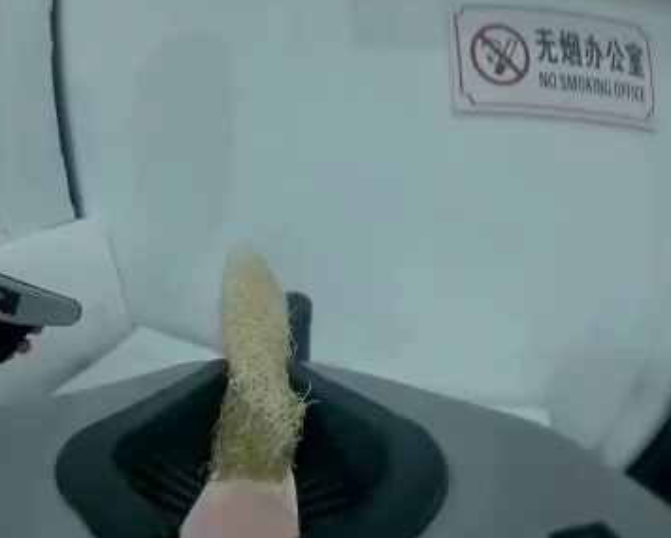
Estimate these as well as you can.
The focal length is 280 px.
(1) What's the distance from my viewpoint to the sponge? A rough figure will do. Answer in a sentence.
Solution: The sponge lies at roughly 115 mm from the camera.
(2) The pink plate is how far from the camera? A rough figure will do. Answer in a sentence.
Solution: I don't see any pink plate in this image.
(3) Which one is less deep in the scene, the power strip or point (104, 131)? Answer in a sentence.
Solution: I don't see a power strip.
